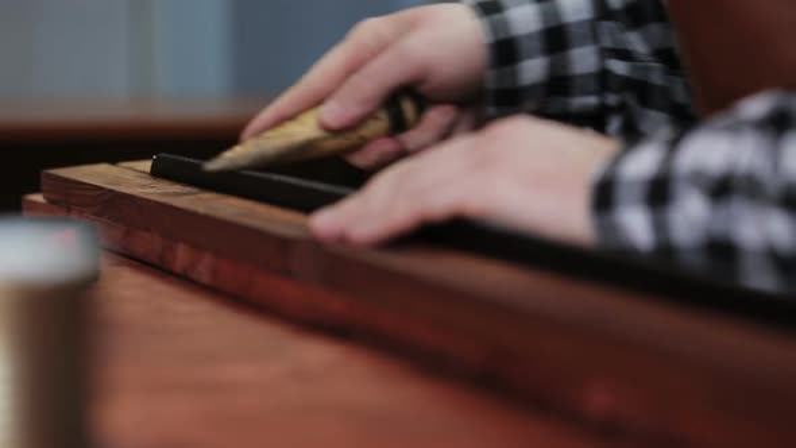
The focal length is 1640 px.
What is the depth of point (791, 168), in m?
0.632
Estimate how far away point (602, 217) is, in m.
0.649
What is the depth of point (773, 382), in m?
0.554
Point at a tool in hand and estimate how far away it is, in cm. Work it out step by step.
Location: (316, 136)
Opposite edges: (203, 166), (421, 109)
Span in pixels = sqrt((421 - 203)**2 + (166 - 109)**2) = 225 px
Physical span ~ 11.5 cm
Depth = focal length * physical span / span in pixels = 1640 * 11.5 / 225 = 83.8 cm
